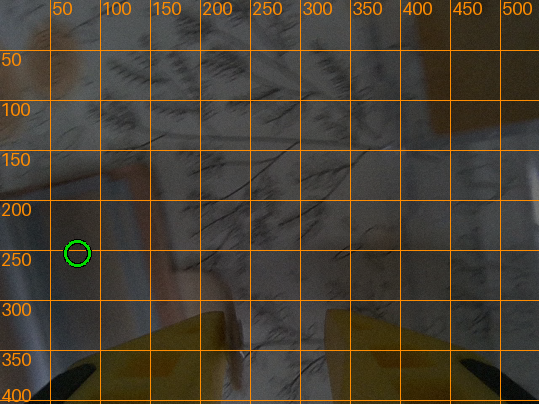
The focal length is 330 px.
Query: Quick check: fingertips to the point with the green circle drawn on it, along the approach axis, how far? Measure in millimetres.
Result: 42 mm.
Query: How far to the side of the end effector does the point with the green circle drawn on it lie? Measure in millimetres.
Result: Left: 80 mm.
